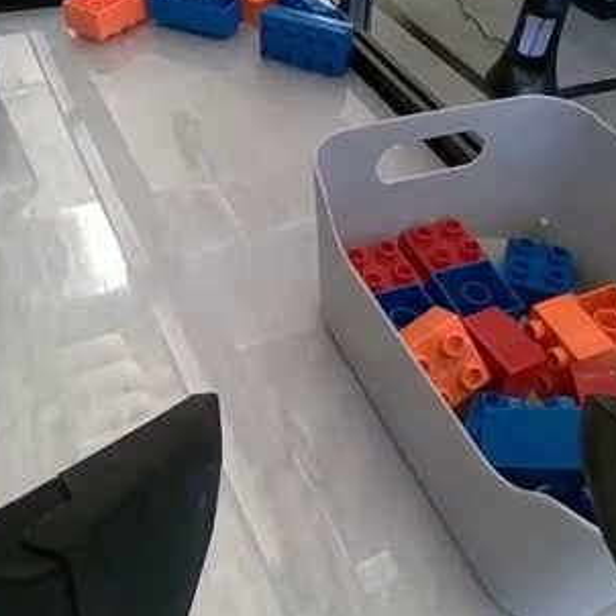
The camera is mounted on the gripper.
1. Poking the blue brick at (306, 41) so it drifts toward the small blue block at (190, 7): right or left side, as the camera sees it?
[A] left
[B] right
B
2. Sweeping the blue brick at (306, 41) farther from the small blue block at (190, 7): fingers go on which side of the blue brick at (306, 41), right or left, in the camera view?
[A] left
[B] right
A
